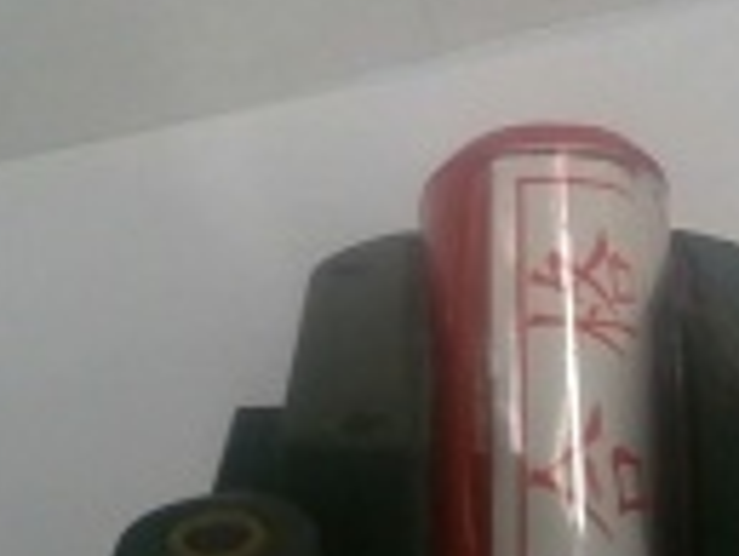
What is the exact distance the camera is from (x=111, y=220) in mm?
142

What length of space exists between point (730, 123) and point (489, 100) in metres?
0.028

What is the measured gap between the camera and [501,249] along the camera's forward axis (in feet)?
0.313

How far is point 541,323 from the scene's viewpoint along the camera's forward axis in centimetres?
9.2

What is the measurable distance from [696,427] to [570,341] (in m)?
0.011

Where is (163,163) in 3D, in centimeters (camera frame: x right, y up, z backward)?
(-2.3, 1.3, -14.4)

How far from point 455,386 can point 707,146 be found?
6.3 centimetres

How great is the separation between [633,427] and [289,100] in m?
0.070

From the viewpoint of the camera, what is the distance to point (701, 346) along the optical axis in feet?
0.293

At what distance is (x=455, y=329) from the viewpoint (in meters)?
0.095

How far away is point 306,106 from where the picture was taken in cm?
14.5

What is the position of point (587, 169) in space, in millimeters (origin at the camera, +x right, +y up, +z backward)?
(17, 9, -98)

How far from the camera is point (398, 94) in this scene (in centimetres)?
14.5

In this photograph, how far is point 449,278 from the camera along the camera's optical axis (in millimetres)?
98

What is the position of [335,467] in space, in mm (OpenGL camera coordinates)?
(-2, -12, -77)

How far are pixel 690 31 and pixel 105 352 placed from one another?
77mm

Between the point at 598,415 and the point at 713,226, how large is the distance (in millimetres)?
55

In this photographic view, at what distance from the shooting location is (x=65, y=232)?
0.467 feet
